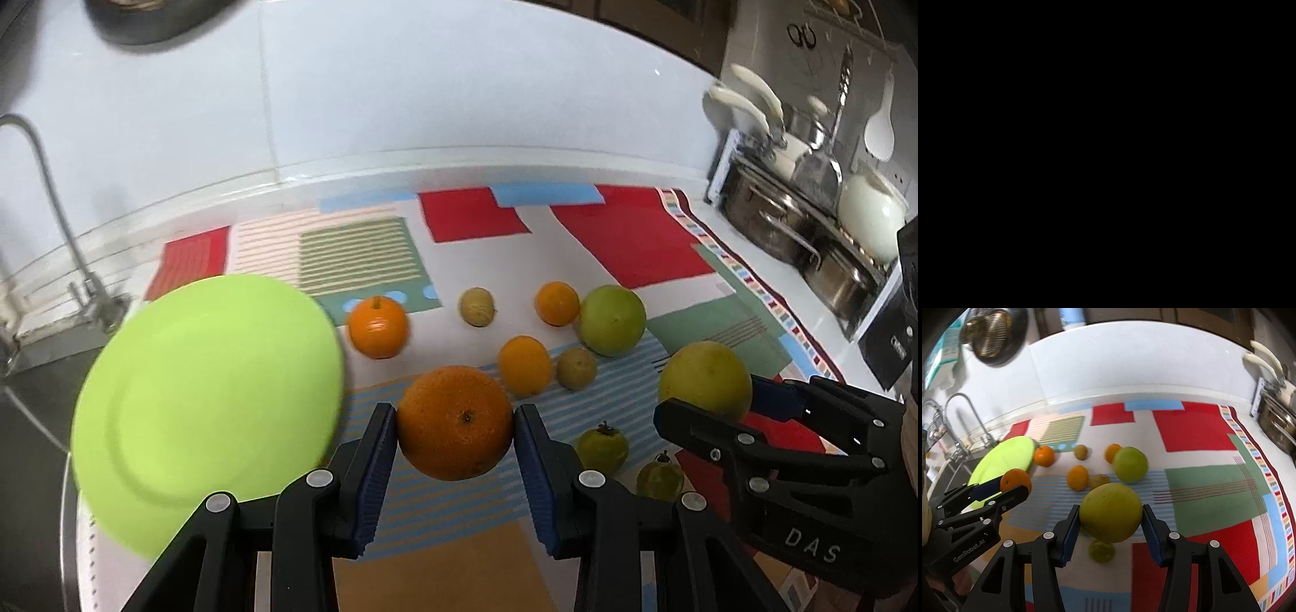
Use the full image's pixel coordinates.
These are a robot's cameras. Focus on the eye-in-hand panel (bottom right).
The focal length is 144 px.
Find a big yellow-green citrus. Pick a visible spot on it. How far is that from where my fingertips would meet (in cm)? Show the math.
Where the fingertips would meet: at (1112, 508), depth ≈ 12.9 cm
Big yellow-green citrus: at (1111, 512), depth ≈ 9.3 cm
Ahead = object depth - fingertip depth = 9.3 - 12.9 = -3.6 cm
Right of the fingertips ≈ -0.1 cm
Down from the fingertips ≈ -0.7 cm
Straight-line distance = √(ahead² + right² + down²) = √((-3.6)² + (-0.1)² + (-0.7)²) = 3.7 cm
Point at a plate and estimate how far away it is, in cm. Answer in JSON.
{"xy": [1003, 462], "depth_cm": 28.1}
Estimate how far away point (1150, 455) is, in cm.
24.1
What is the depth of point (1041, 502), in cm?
20.3
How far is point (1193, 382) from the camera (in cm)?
30.8
